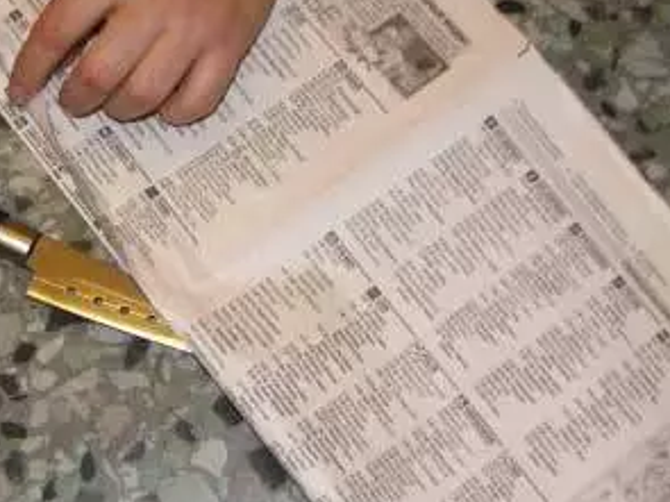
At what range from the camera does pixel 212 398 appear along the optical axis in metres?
0.58

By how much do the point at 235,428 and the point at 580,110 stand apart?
251 millimetres

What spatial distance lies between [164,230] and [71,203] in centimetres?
5

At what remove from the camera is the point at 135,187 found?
60cm

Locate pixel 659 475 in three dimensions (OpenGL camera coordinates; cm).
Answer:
(16, -11, -59)

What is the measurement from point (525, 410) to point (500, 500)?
0.16 feet

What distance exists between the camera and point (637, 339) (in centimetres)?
60

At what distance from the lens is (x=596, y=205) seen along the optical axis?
62 centimetres

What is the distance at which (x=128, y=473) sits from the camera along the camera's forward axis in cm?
56

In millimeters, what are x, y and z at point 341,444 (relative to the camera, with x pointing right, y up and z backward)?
(3, -97, -575)

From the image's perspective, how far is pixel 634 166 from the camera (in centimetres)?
63

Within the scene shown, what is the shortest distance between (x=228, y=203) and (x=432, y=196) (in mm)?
108

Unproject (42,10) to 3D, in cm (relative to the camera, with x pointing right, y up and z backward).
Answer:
(-16, 13, -61)

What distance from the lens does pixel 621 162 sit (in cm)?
63

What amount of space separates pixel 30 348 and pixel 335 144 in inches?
7.6

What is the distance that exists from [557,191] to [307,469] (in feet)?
0.65

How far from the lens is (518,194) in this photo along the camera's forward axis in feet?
2.02

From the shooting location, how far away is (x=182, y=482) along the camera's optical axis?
1.85ft
